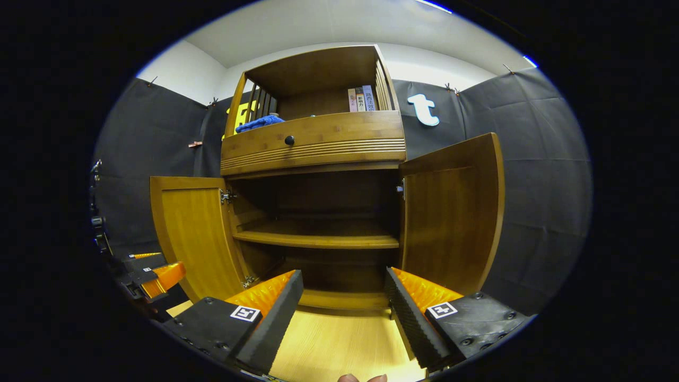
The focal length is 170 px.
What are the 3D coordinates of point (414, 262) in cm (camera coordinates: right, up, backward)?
(15.5, -16.0, -31.0)

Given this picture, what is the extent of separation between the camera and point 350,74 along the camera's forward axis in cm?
61.3

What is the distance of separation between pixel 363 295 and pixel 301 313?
255mm

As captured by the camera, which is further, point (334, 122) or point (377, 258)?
point (377, 258)

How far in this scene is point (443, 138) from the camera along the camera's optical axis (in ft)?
2.962

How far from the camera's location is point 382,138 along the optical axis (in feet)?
1.254

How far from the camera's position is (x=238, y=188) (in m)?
0.539

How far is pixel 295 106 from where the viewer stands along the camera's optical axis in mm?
788

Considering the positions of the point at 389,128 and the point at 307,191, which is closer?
the point at 389,128

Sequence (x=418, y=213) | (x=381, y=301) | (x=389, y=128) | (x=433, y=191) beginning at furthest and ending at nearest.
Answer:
(x=381, y=301)
(x=389, y=128)
(x=418, y=213)
(x=433, y=191)

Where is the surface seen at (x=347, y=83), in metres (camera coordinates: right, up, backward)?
(0.036, 0.649, -0.698)

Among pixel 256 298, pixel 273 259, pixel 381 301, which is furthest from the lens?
pixel 273 259

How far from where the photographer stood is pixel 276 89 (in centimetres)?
68.9

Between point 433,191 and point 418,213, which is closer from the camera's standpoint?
point 433,191

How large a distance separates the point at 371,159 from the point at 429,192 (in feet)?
0.601

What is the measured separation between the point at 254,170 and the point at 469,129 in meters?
1.284

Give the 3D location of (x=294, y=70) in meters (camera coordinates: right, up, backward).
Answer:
(-0.206, 0.628, -0.540)

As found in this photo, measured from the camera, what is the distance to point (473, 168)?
13.4 cm

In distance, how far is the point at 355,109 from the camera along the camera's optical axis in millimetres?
615

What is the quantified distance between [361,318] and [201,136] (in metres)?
1.503

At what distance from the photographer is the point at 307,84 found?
2.233 ft

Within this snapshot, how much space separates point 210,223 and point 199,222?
0.145 ft

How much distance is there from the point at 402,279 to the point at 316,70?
859mm
